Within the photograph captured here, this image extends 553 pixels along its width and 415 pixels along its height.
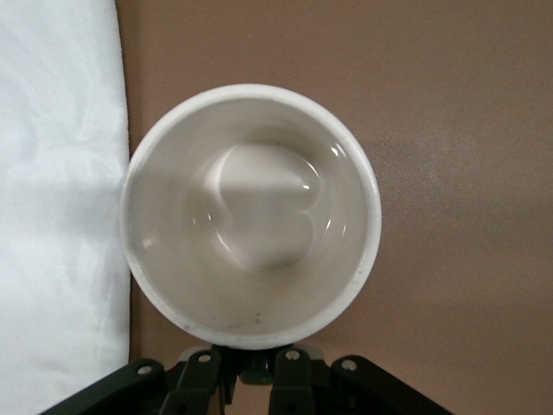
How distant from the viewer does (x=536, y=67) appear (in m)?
0.189

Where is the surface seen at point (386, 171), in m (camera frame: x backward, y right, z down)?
(-0.198, 0.064, -0.022)

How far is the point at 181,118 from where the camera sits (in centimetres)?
12.0

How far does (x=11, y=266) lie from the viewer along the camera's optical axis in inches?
8.54

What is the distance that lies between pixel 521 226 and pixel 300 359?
0.160 m

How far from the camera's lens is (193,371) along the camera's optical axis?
0.110 m

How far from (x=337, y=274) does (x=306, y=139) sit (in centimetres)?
6.3

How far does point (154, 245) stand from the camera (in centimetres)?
13.8

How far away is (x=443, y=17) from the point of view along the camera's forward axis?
19.2cm

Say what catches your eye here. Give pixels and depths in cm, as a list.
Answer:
- mug [251,216]: 19.1 cm

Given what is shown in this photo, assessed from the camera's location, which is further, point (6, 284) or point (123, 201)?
point (6, 284)

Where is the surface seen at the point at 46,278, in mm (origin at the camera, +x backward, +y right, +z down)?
(-216, -151, 46)

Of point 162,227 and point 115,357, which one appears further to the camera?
point 115,357

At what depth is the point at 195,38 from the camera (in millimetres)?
205

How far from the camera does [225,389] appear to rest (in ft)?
0.403

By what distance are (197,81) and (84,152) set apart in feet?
0.282

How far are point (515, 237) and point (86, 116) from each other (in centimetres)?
27.2

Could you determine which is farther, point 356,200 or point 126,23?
point 126,23
